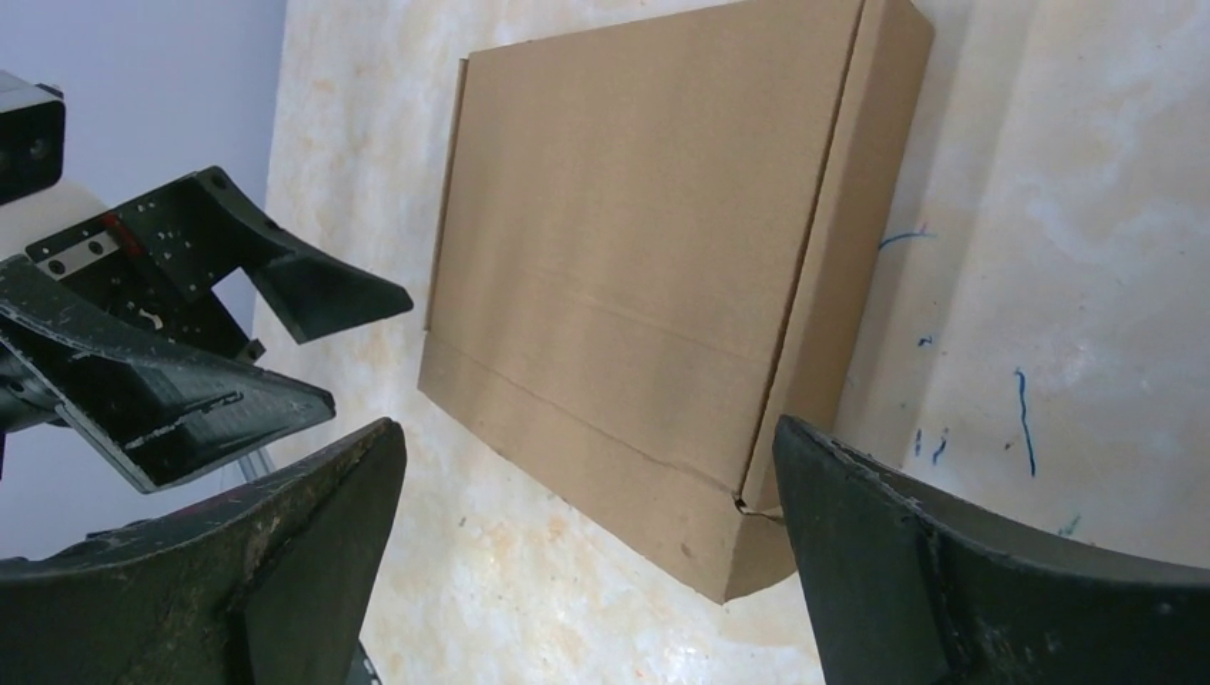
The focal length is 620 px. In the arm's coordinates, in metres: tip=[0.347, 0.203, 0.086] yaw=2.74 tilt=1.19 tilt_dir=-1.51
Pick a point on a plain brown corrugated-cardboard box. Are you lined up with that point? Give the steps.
Plain brown corrugated-cardboard box: at (678, 143)
Going straight down, the gripper lands at: (689, 429)
Gap right in the picture ≈ -0.001 m
Gap up in the picture ≈ 0.083 m
Picture right, in the arm's axes = (cos(yaw), sin(yaw)) = (cos(2.74), sin(2.74)) = (-0.920, 0.391)
Picture up, in the arm's axes = (-sin(yaw), cos(yaw)) = (-0.391, -0.920)
Move = gap right × picture right + gap up × picture up = -0.001 × (-0.920, 0.391) + 0.083 × (-0.391, -0.920) = (-0.032, -0.077) m
Goal = tip + move = (0.347, 0.203) + (-0.032, -0.077) = (0.315, 0.126) m
Distance to move = √((-0.032)² + (-0.077)²) = 0.083 m
Lined up (within 0.02 m)? 0.083 ≥ 0.02, so no
